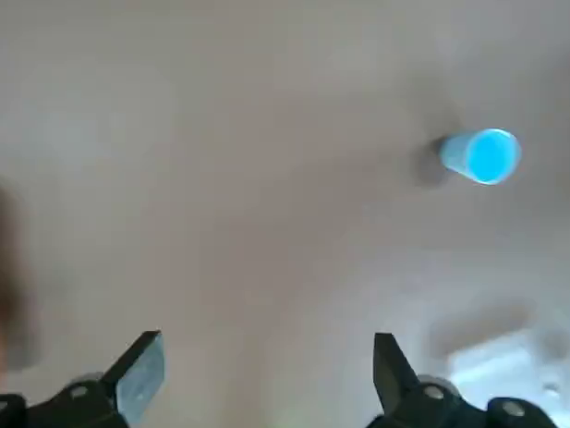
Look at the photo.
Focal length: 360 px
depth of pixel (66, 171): 0.491 metres
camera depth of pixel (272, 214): 0.559 metres
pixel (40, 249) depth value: 0.511 metres
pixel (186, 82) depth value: 0.489 metres
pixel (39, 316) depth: 0.536 metres
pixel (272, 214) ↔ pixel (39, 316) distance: 0.383 metres
